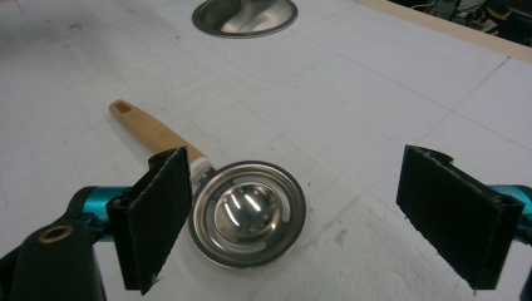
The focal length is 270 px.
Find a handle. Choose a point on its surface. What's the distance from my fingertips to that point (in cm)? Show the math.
Where the fingertips would meet: pixel (287, 166), depth ≈ 11.2 cm
Handle: pixel (152, 133), depth ≈ 20.6 cm
Forward = object depth − fingertip depth = 20.6 − 11.2 = 9.4 cm
Right of the fingertips ≈ -9.4 cm
Down from the fingertips ≈ -1.9 cm
Straight-line distance = √(forward² + right² + down²) = √(9.4² + (-9.4)² + (-1.9)²) = 13.4 cm
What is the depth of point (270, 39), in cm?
33.3
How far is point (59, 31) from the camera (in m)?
0.365
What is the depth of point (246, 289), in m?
0.149
